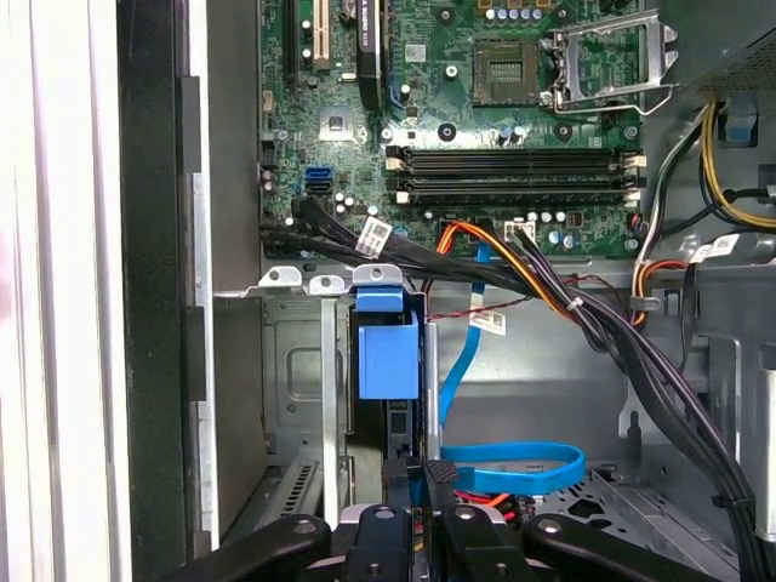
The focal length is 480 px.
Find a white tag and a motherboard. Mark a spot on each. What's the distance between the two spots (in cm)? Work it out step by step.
White tag: pixel (376, 230), depth ≈ 23.9 cm
Motherboard: pixel (405, 114), depth ≈ 31.1 cm
Gap across the image ≈ 8.7 cm
Depth gap = 31.1 - 23.9 = 7.2 cm
Straight-line distance = √(gap across the image² + depth gap²) = √(8.7² + 7.2²) = 11.3 cm
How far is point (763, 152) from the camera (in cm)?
32.0
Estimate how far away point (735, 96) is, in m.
0.289
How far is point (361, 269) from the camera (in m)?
0.170
